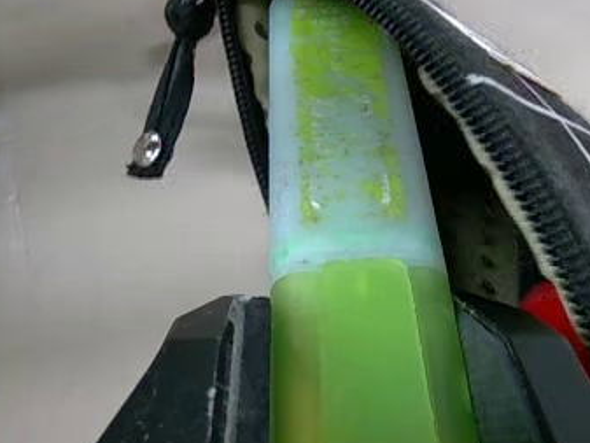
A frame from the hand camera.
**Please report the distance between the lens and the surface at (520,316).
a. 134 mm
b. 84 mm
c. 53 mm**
b. 84 mm

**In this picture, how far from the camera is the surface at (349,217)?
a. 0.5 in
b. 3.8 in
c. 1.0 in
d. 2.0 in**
b. 3.8 in

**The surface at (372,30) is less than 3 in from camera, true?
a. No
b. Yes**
a. No

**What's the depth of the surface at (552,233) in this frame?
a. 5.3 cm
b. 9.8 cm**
b. 9.8 cm

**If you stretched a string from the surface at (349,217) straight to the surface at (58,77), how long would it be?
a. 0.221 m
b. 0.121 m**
a. 0.221 m

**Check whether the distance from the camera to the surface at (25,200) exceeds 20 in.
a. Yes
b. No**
b. No

